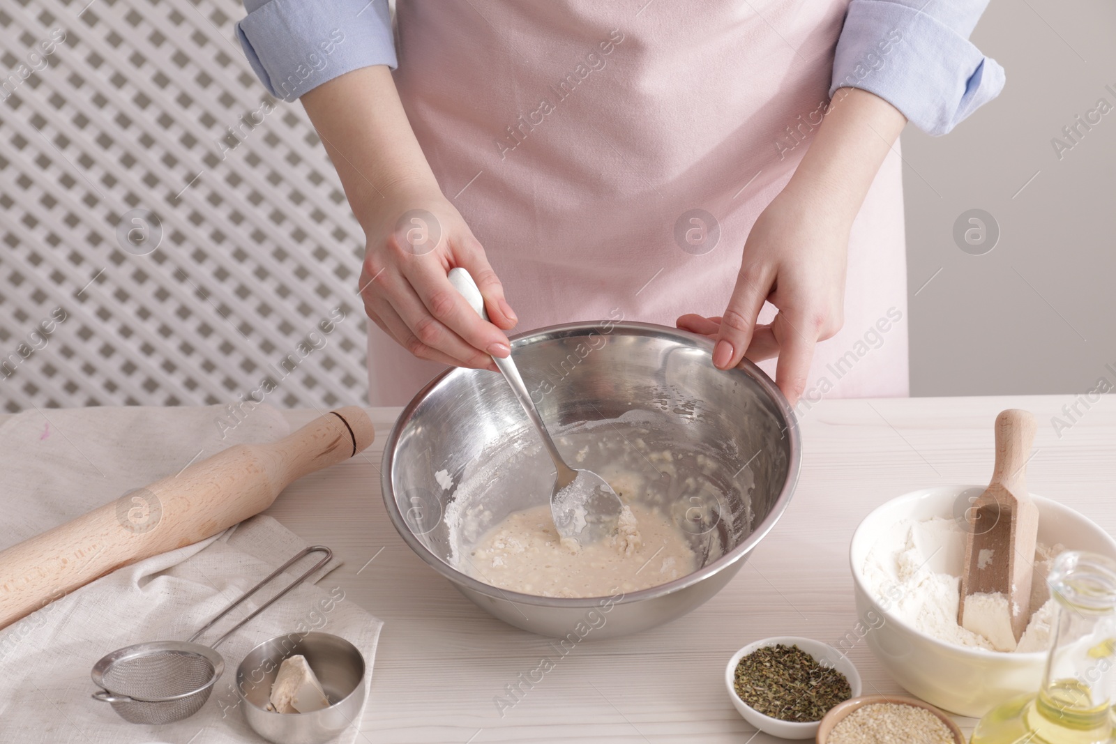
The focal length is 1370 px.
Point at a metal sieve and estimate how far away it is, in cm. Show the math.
Pixel: (178, 664)
Opposite edges: (113, 708), (332, 554)
Apparent span = √((332 - 113)² + (708 - 554)²) = 268 px
True span ≈ 15.3 cm
Distance = focal length · true span / apparent span = 1370 · 15.3 / 268 = 78.2 cm
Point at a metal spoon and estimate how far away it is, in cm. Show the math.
Pixel: (570, 487)
Opposite edges: (457, 270), (602, 537)
Apparent span = √((602 - 457)² + (537 - 270)²) = 304 px
True span ≈ 20.2 cm
Distance = focal length · true span / apparent span = 1370 · 20.2 / 304 = 91.0 cm
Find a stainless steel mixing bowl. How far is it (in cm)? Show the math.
Pixel: (602, 431)
Opposite edges: (382, 485), (797, 445)
Apparent span = √((797 - 382)² + (485 - 445)²) = 417 px
True span ≈ 28.2 cm
Distance = focal length · true span / apparent span = 1370 · 28.2 / 417 = 92.6 cm
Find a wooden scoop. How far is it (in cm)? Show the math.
Pixel: (1004, 524)
Opposite edges: (1009, 649), (1013, 408)
Apparent span = √((1013 - 1009)² + (649 - 408)²) = 241 px
True span ≈ 13.7 cm
Distance = focal length · true span / apparent span = 1370 · 13.7 / 241 = 77.9 cm
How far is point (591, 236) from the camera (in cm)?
103.4
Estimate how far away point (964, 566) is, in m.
0.784
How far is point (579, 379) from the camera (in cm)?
95.7
